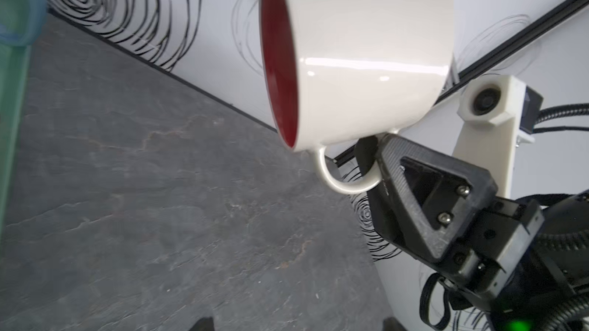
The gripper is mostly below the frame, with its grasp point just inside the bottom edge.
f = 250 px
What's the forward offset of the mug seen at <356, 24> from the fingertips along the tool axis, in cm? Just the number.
5.1

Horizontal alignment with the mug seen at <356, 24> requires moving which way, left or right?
right

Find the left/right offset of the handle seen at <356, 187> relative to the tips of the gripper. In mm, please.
right 37

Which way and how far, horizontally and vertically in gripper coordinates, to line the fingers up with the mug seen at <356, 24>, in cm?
right 2.4 and up 9.8

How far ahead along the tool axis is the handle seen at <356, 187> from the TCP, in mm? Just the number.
74

